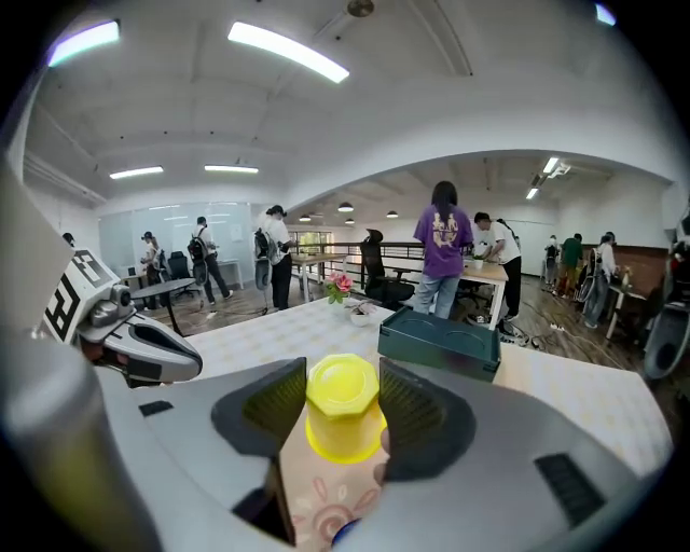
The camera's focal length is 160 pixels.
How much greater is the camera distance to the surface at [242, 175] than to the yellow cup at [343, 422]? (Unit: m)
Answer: roughly 3.23 m
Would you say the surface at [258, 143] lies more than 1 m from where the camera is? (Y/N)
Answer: Y
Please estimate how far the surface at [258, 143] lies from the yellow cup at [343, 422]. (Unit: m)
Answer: roughly 4.70 m
